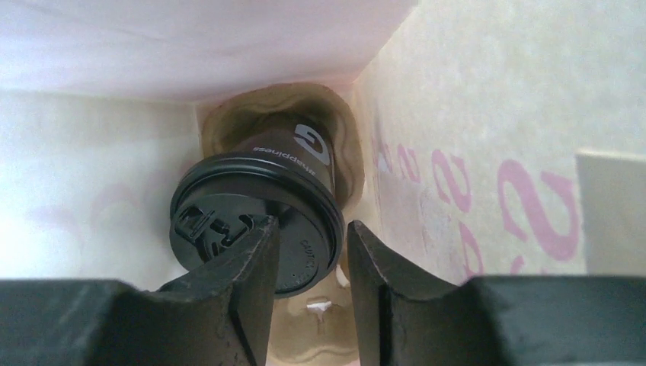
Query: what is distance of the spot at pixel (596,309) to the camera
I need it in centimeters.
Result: 3.2cm
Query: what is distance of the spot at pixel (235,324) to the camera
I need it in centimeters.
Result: 7.4cm
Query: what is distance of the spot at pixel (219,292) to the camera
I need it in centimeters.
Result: 6.8cm
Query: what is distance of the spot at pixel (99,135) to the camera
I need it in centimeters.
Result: 14.0cm
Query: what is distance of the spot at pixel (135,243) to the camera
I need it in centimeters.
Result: 14.8cm
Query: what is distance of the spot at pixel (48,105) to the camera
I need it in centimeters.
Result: 12.5cm
